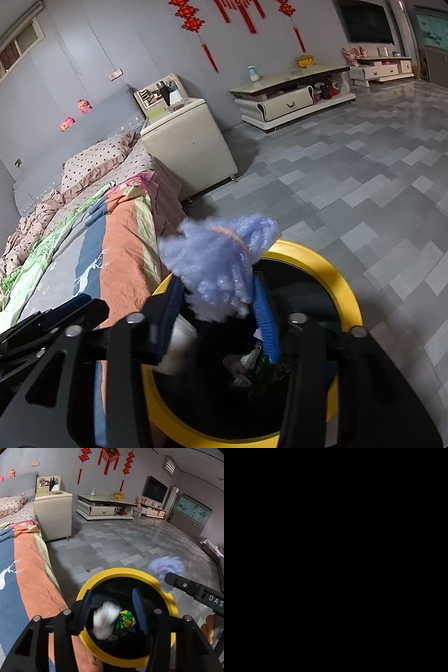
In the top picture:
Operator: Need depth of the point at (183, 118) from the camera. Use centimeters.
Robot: About 113.4 cm.
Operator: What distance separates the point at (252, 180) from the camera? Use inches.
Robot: About 54.7 in.
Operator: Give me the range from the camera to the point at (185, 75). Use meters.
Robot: About 1.855 m.
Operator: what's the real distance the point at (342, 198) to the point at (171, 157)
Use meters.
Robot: About 1.019 m.
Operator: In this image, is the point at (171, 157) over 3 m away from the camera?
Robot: No.
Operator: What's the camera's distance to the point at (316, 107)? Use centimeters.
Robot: About 174.5 cm.
